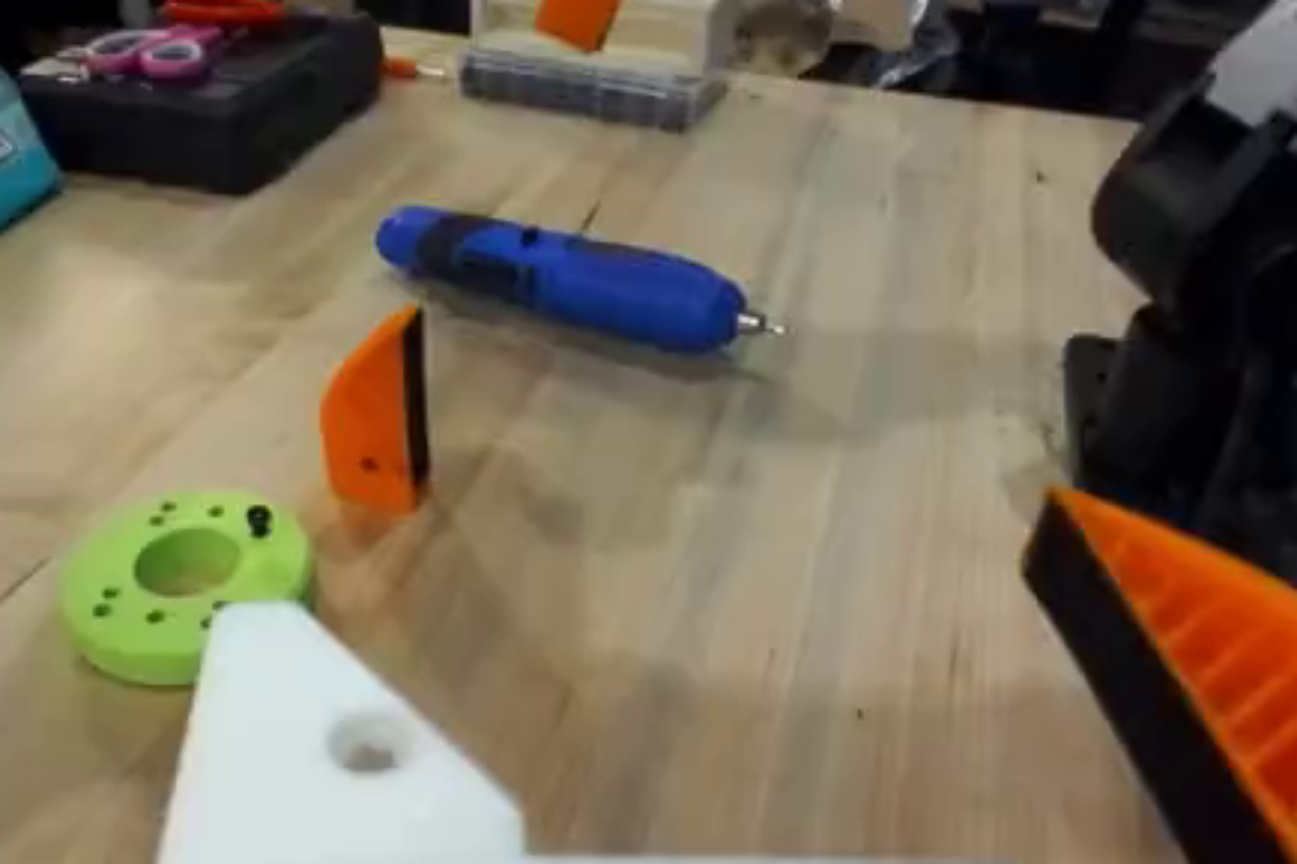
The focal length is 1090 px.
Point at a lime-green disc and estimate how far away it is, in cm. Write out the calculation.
Location: (207, 548)
Edge pixels: (81, 653), (276, 509)
Span in pixels = √((276 - 81)² + (653 - 509)²) = 242 px
Real span ≈ 8.3 cm
Distance from the camera = focal length · real span / span in pixels = 1090 · 8.3 / 242 = 37.4 cm
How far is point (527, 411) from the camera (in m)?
0.512
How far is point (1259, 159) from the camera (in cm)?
35.2
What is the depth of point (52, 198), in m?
0.688
